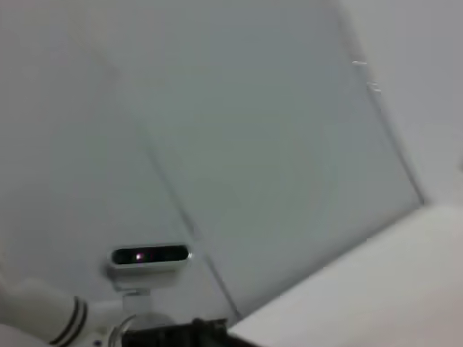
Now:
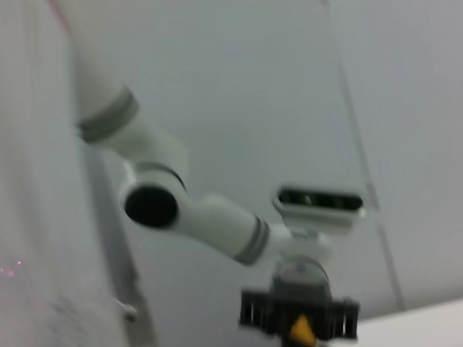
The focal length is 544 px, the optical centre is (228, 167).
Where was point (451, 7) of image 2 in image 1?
[204, 39]
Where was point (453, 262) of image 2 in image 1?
[268, 261]
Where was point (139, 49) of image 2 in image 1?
out of view
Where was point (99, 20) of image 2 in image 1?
out of view
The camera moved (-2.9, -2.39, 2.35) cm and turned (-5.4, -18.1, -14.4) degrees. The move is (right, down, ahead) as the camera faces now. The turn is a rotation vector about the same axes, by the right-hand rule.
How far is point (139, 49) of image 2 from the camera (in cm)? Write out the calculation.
Same point in image 1: out of view, so can't triangulate
Depth ≈ 83.6 cm
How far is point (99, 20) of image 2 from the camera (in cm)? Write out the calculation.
Same point in image 1: out of view, so can't triangulate
Depth ≈ 83.5 cm
